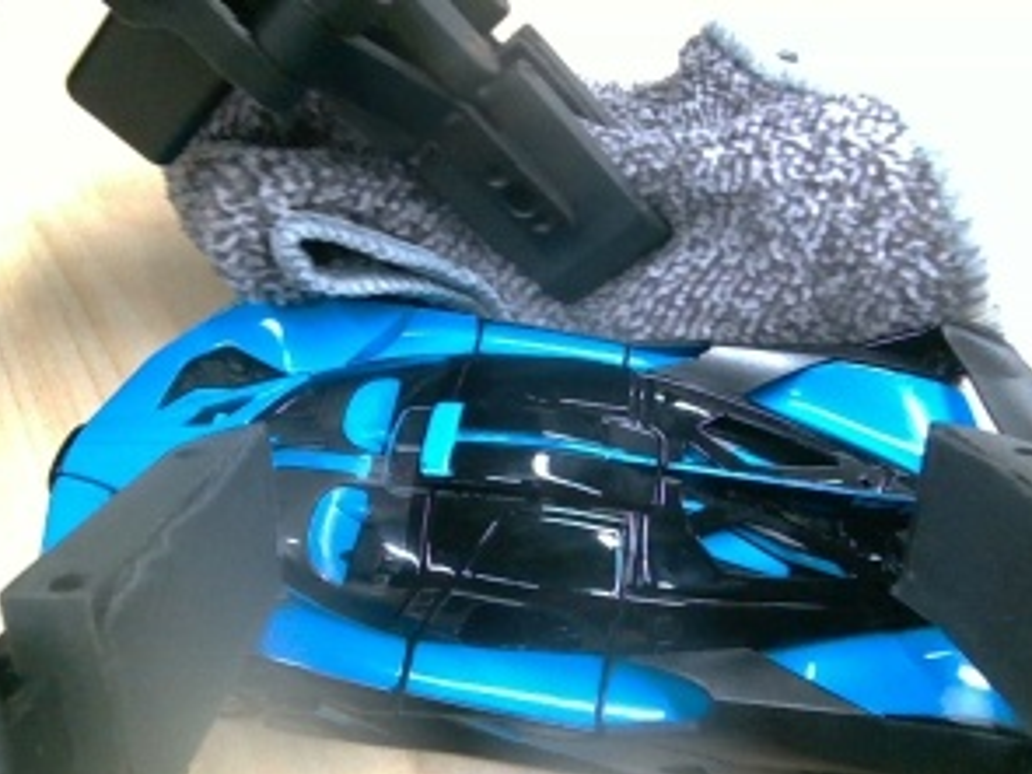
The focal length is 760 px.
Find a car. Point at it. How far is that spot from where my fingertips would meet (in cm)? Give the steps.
Where the fingertips would meet: at (583, 463), depth ≈ 11.2 cm
Car: at (592, 516), depth ≈ 10.0 cm
Forward = object depth − fingertip depth = 10.0 − 11.2 = -1.2 cm
Right of the fingertips ≈ 0.0 cm
Down from the fingertips ≈ 0.6 cm
Straight-line distance = √(forward² + right² + down²) = √((-1.2)² + 0.0² + 0.6²) = 1.3 cm
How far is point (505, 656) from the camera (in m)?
0.095
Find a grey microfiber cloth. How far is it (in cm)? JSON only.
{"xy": [820, 253], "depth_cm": 11.7}
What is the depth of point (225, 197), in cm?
11.6
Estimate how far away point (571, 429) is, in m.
0.107
